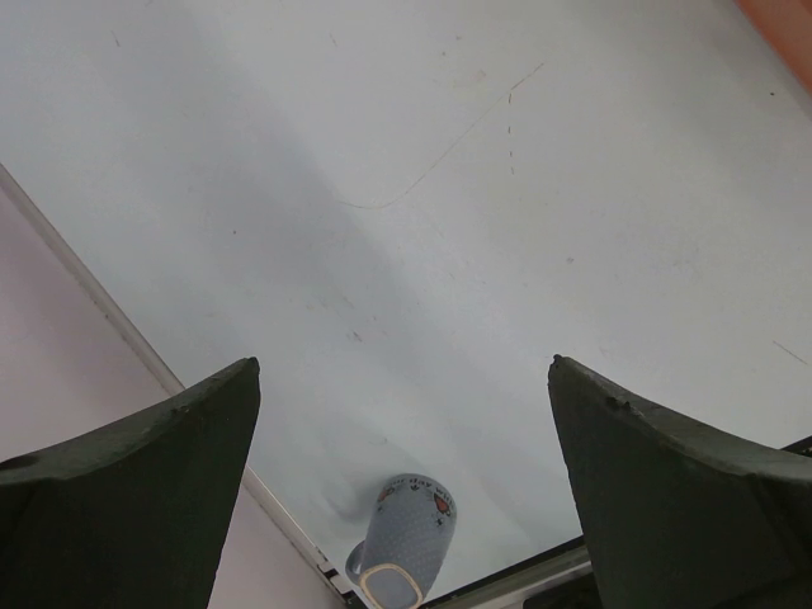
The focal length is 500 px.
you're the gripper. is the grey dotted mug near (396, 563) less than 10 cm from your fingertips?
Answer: no
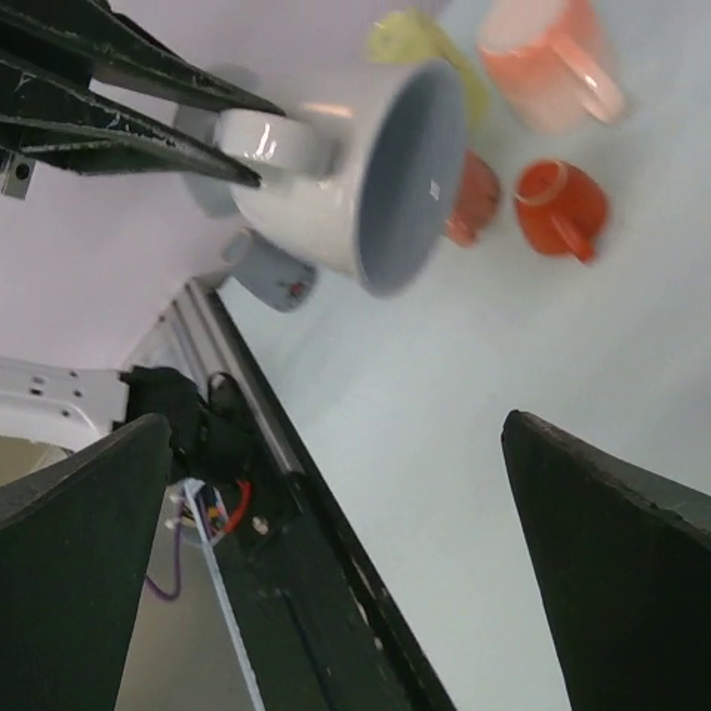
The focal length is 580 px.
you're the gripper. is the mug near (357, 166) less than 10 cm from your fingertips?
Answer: yes
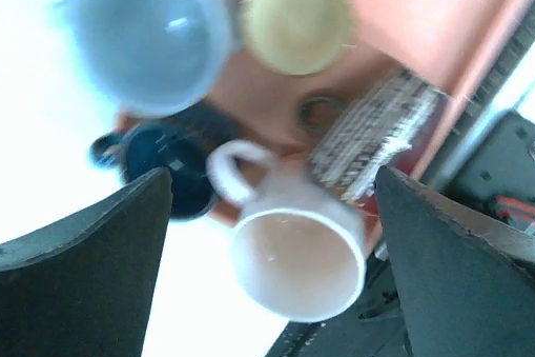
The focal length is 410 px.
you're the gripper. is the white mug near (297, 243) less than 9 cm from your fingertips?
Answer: no
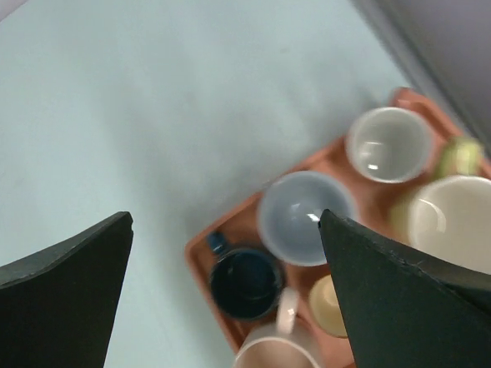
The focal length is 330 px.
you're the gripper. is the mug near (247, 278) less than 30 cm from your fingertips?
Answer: yes
